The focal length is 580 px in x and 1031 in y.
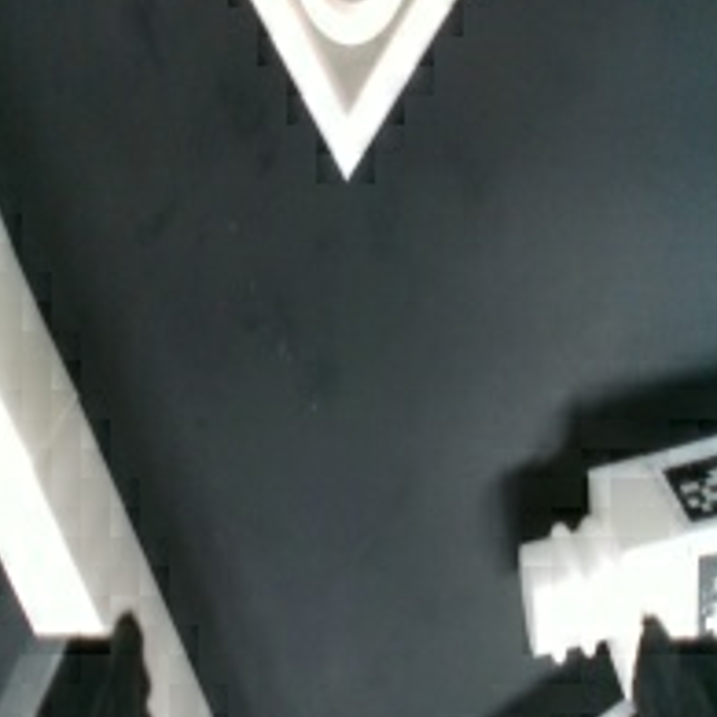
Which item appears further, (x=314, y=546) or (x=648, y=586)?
(x=314, y=546)

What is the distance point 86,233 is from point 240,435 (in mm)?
62

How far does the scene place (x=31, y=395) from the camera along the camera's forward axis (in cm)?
18.0

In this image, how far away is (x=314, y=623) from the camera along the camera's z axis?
212mm

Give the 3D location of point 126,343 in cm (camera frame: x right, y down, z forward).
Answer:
(-7.7, -0.3, 19.3)

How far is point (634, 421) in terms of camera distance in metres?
0.20

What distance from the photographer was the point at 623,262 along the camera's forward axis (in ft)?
0.61

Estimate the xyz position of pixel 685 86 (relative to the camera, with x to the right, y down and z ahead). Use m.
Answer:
(0.097, -0.046, 0.175)

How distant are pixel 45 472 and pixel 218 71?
0.09 m

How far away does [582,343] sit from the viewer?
19.1 cm

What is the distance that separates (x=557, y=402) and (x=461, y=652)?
0.06 m

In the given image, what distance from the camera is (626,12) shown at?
17.1cm

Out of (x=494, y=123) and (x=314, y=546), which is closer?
(x=494, y=123)

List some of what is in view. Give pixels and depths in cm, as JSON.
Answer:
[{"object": "white strip", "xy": [9, 373], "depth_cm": 17.4}]

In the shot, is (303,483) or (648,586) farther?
(303,483)

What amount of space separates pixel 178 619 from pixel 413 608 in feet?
0.28

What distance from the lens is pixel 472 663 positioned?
21.4 cm

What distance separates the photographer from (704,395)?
0.19 m
